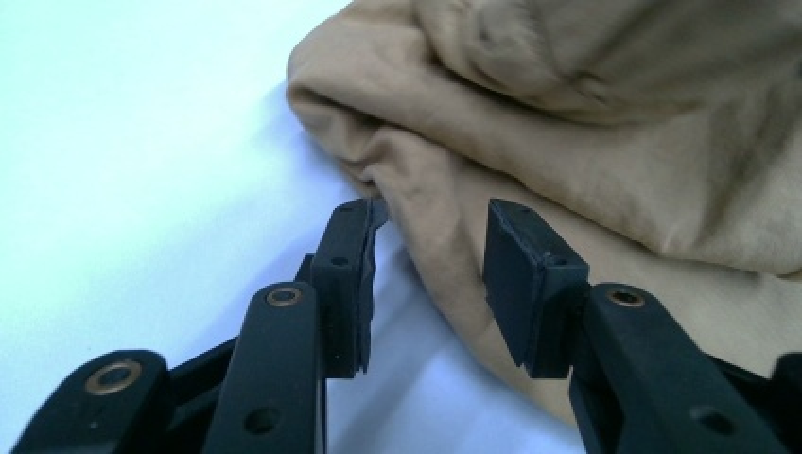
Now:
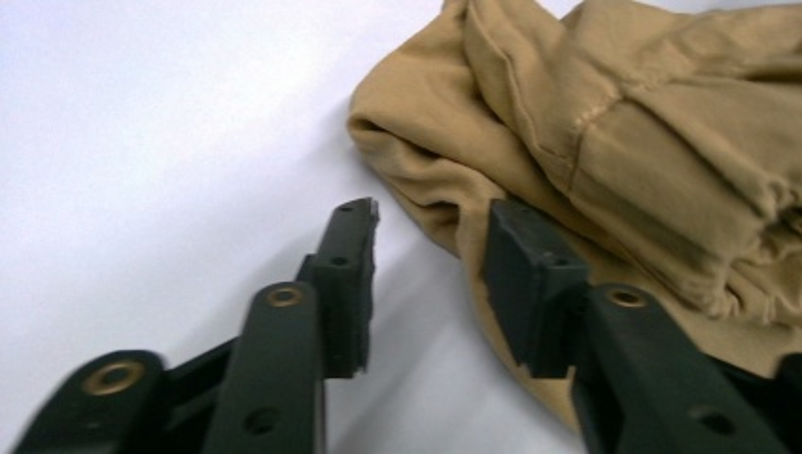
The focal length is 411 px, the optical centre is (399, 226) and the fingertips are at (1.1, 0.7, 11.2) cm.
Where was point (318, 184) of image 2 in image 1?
[269, 169]
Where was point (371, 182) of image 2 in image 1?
[324, 165]
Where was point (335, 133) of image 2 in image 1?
[280, 112]
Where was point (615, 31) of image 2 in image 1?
out of view
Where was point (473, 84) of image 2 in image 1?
[427, 46]
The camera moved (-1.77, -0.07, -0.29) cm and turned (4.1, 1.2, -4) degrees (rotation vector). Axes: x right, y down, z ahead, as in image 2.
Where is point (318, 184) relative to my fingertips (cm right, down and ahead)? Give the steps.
Match in image 1: (269, 169)
Lens distortion: small
Corrected for the turn = (269, 169) rotated by (-4.1, -1.2, 4) degrees = (264, 189)
Shift in x = 264 - 318 = -54 px
Pixels from centre = 264 - 399 = -135 px
Depth = (focal length * move right - pixels from centre * move ahead) / shift = (411 * (-1.77) - (-135) * (-0.29)) / (-54) = (-727.47 - 39.15) / (-54) = -766.62 / (-54) = 14.2 cm
Right of the camera = (x - centre x) * depth / focal length = (318 - 399) * 14.2 / 411 = -2.8 cm
Down from the camera = (y - centre y) * depth / focal length = (184 - 226) * 14.2 / 411 = -1.5 cm
From the fingertips = (right, down, depth) - fingertips = (-2.8, -1.5, 14.2) - (1.1, 0.7, 11.2) = (-3.9, -2.2, 3.0) cm
Between the fingers? no
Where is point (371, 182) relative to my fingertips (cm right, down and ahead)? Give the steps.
Match in image 1: (324, 165)
Lens distortion: small
Corrected for the turn = (324, 165) rotated by (-4.1, -1.2, 4) degrees = (319, 189)
Shift in x = 319 - 371 = -52 px
Pixels from centre = 319 - 399 = -80 px
Depth = (focal length * move right - pixels from centre * move ahead) / shift = (411 * (-1.77) - (-80) * (-0.29)) / (-52) = (-727.47 - 23.2) / (-52) = -750.67 / (-52) = 14.4 cm
Right of the camera = (x - centre x) * depth / focal length = (371 - 399) * 14.4 / 411 = -1.0 cm
Down from the camera = (y - centre y) * depth / focal length = (182 - 226) * 14.4 / 411 = -1.5 cm
From the fingertips = (right, down, depth) - fingertips = (-1.0, -1.5, 14.4) - (1.1, 0.7, 11.2) = (-2.1, -2.2, 3.2) cm
Between the fingers? no
